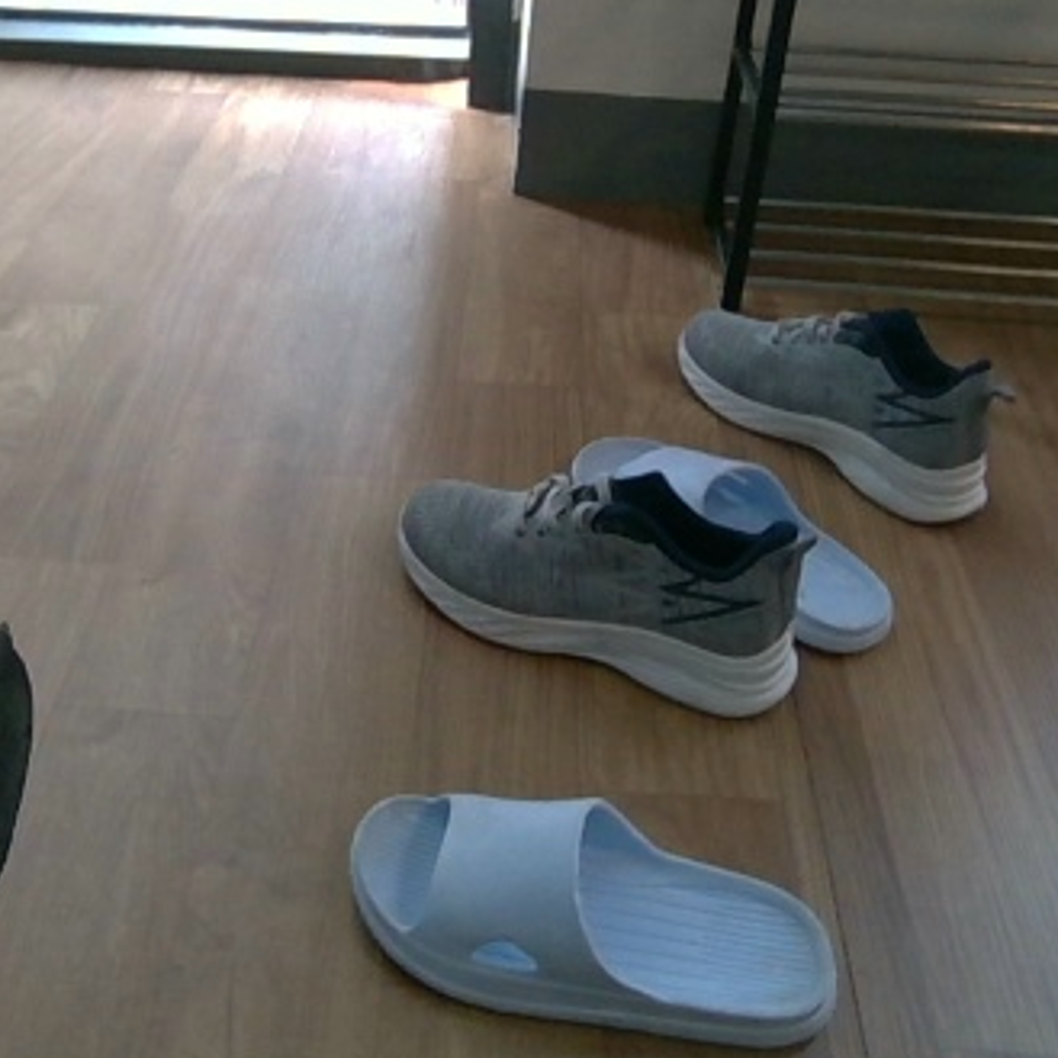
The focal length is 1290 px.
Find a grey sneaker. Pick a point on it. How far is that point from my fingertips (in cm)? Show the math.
Where the fingertips would meet: pixel (535, 673), depth ~ 10.2 cm
Grey sneaker: pixel (857, 387), depth ~ 89.8 cm
Ahead = object depth - fingertip depth = 89.8 - 10.2 = 79.6 cm
Right of the fingertips ~ 29.5 cm
Down from the fingertips ~ -3.2 cm
Distance = sqrt(ahead**2 + right**2 + down**2) = sqrt(79.6**2 + 29.5**2 + (-3.2)**2) = 85.0 cm
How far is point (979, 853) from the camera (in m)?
0.68
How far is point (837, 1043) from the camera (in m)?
0.59
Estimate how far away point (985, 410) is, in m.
0.87
